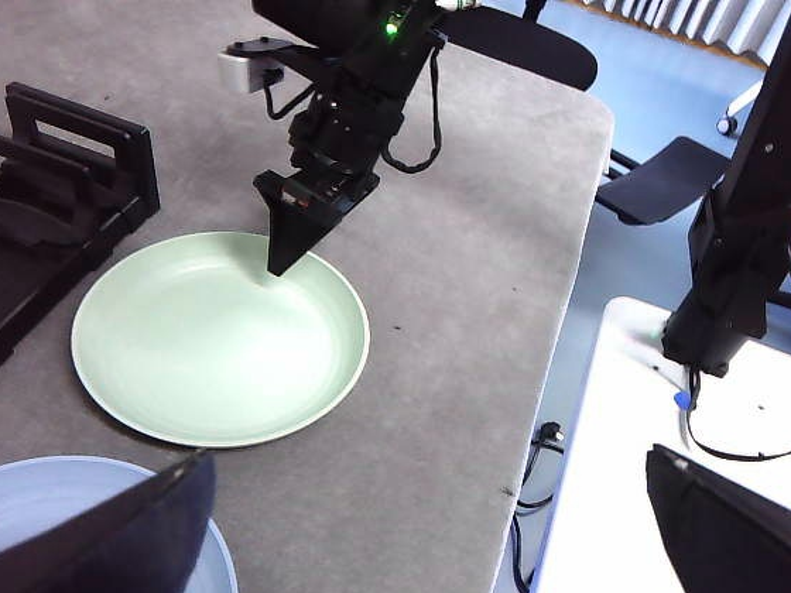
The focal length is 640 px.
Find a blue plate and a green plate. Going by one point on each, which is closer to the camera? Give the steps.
Blue plate: at (24, 489), depth ≈ 37.0 cm
Green plate: at (209, 352), depth ≈ 47.3 cm
Compare the depths: 37.0 < 47.3
Closer: blue plate
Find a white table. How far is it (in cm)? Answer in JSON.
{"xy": [705, 425], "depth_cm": 51.9}
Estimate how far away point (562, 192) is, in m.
0.698
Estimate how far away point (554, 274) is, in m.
0.606
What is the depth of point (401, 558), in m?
0.404
